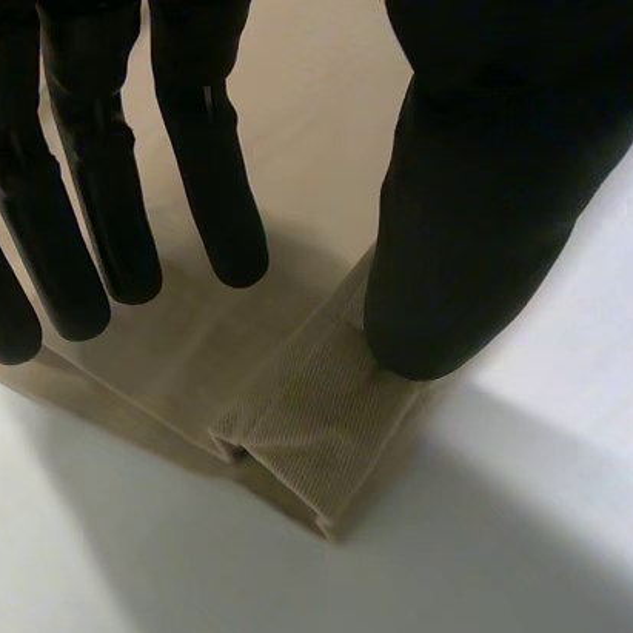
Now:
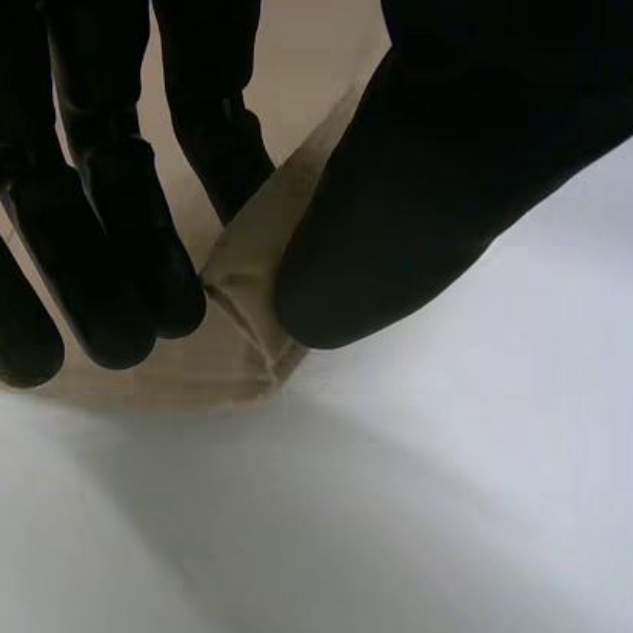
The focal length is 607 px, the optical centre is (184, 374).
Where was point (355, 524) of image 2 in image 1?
out of view
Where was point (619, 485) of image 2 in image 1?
out of view
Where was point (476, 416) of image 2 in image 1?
out of view
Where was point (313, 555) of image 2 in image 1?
out of view
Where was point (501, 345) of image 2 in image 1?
out of view
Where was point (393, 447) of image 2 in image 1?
out of view
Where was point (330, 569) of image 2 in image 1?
out of view
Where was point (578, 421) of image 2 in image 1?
out of view
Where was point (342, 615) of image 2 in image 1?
out of view
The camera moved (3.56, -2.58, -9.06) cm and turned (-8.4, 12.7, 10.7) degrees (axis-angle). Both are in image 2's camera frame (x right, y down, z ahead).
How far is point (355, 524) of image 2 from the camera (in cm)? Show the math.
In image 1: out of view, so can't triangulate
Estimated depth ~ 20.1 cm
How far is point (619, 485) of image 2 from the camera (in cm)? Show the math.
In image 1: out of view, so can't triangulate
Estimated depth ~ 18.4 cm
